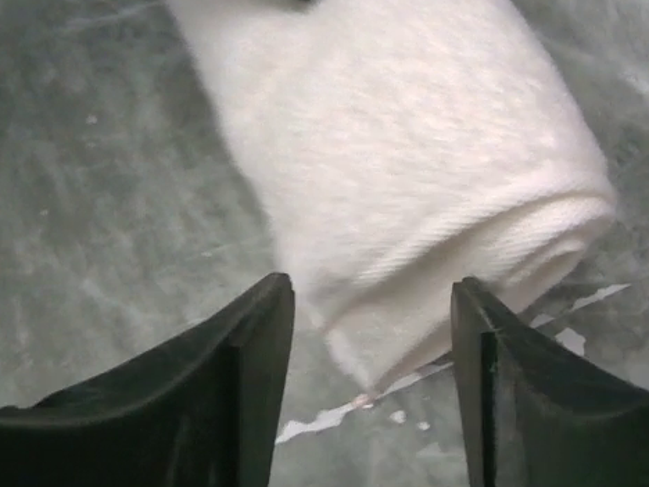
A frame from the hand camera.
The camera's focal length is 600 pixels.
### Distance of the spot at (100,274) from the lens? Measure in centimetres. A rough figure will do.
25cm

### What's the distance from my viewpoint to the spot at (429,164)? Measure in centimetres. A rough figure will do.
14cm

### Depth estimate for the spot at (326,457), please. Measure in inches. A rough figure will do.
8in

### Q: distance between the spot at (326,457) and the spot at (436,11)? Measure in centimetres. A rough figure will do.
14cm

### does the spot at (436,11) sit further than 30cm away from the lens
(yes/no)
No

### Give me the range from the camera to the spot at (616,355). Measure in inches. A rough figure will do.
7in

